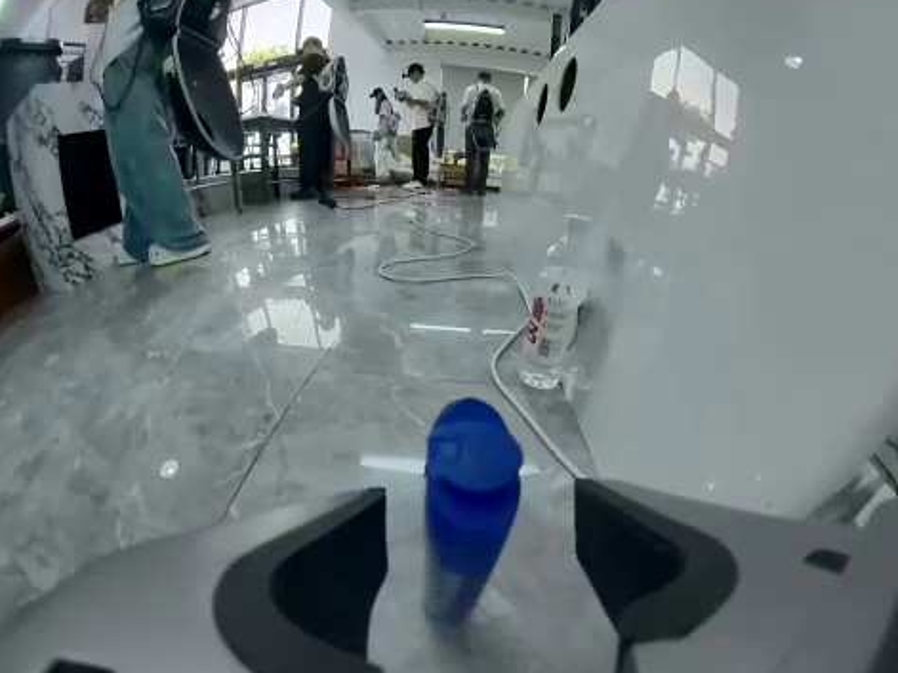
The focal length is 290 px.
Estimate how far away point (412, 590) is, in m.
0.18
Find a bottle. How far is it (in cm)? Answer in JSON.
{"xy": [559, 290], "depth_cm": 32.4}
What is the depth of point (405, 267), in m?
0.77
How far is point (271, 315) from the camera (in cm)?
48.0
